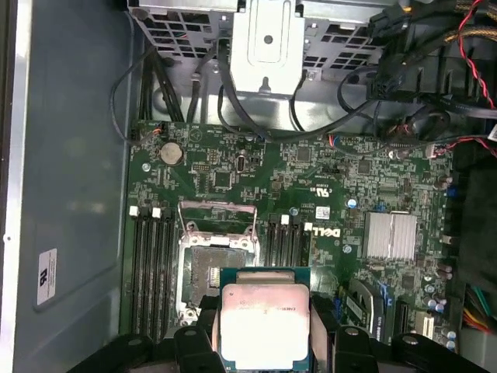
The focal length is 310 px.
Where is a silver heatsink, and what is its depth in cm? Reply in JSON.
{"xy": [390, 232], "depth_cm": 28.4}
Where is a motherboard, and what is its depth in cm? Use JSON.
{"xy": [358, 219], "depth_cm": 29.2}
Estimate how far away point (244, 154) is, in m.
0.28
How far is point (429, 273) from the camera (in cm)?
29.4
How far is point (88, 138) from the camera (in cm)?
21.3
